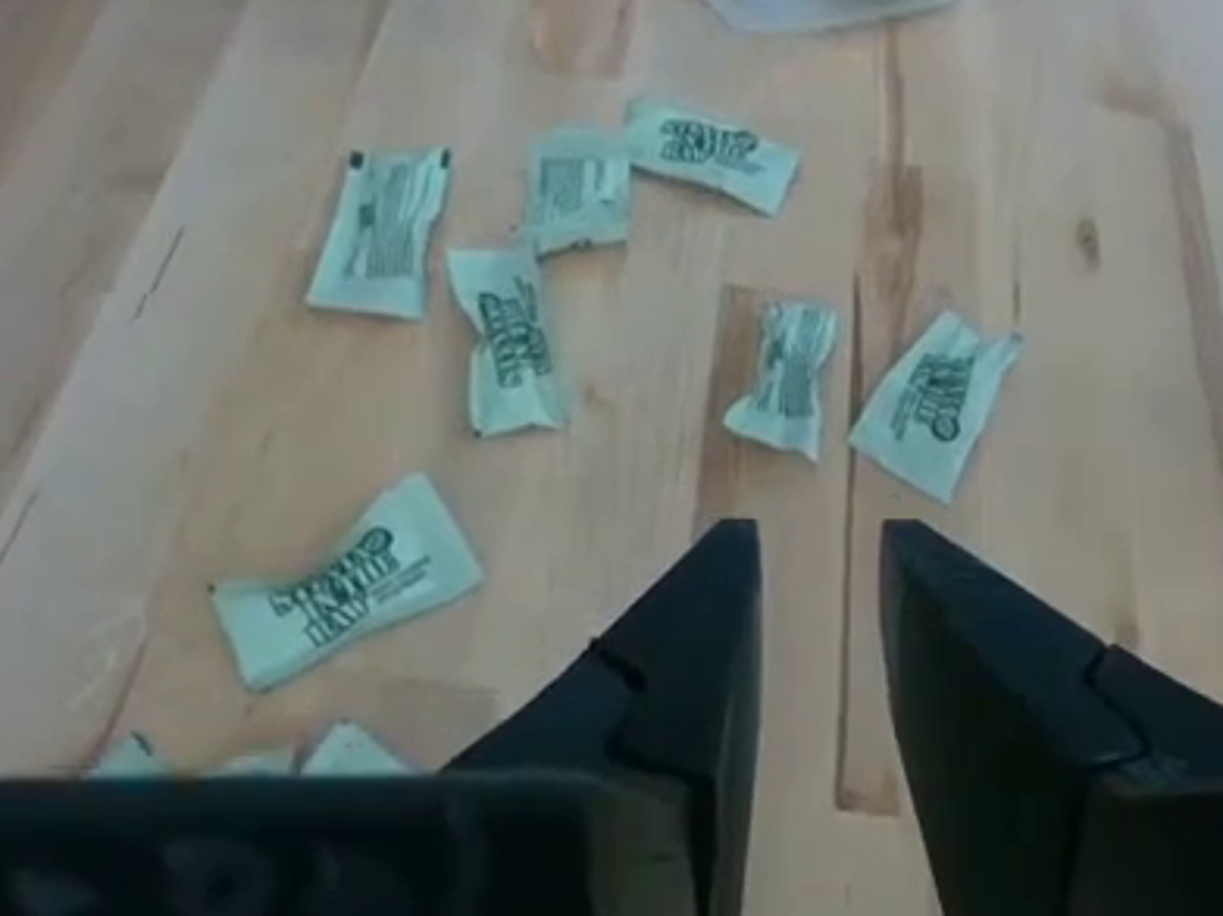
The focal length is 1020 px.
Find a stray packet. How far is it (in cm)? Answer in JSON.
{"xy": [921, 423], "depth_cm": 30.7}
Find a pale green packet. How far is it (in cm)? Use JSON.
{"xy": [398, 573], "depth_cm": 26.5}
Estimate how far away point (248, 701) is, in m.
0.25
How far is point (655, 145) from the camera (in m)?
0.34
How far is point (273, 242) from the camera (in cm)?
30.9
